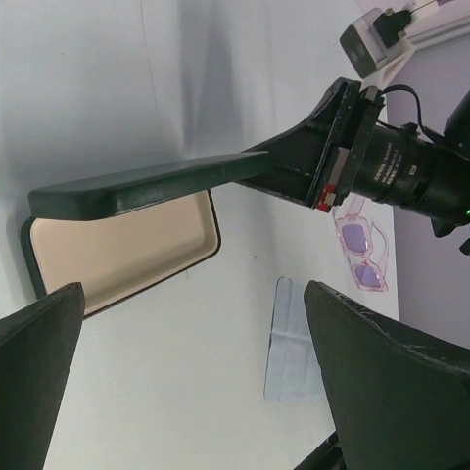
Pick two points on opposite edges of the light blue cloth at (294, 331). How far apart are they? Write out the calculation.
True size ~ 13.8 cm
Edges: (294, 283), (294, 401)
Size in pixels = 401 - 283 = 118 px
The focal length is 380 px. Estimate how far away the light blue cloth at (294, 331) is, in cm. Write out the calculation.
Depth = focal length * true size / size in pixels = 380 * 13.8 / 118 = 44.4 cm
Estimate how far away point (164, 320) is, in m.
0.299
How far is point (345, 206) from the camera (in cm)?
58.2
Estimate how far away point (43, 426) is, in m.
0.111
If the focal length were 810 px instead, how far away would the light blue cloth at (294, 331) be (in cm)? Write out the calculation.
Depth = focal length * true size / size in pixels = 810 * 13.8 / 118 = 94.7 cm
